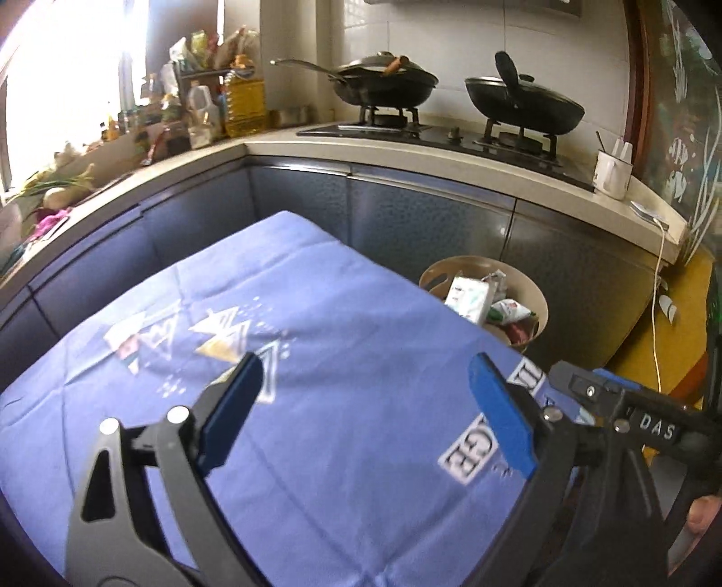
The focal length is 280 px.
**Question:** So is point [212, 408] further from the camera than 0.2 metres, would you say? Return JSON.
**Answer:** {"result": false}

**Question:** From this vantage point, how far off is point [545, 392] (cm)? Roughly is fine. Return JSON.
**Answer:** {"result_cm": 23}

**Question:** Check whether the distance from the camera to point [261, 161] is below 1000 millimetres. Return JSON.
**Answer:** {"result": true}

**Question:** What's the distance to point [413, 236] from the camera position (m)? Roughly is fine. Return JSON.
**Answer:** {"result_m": 0.60}

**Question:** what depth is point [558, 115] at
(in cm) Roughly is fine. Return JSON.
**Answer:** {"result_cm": 41}

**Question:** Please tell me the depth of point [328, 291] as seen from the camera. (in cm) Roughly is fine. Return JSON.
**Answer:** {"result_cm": 33}

